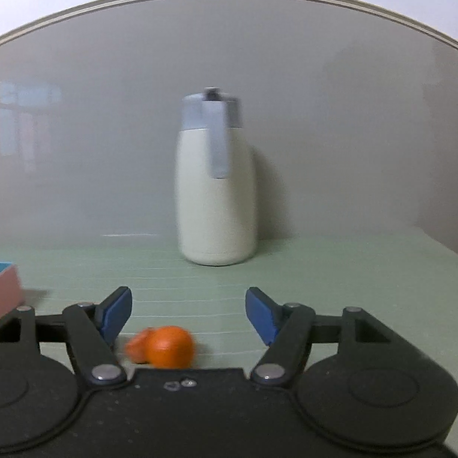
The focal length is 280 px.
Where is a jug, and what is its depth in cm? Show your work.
Location: (221, 234)
Edge pixels: (211, 88), (218, 265)
Size in pixels = sqrt((218 - 211)^2 + (265 - 88)^2) = 177 px
Physical size ≈ 26.8 cm
Distance = focal length * physical size / size in pixels = 280 * 26.8 / 177 = 42.4 cm
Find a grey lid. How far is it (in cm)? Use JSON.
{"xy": [192, 111], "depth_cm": 39.2}
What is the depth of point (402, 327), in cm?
22.3
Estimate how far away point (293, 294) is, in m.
0.334
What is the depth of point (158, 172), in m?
0.537
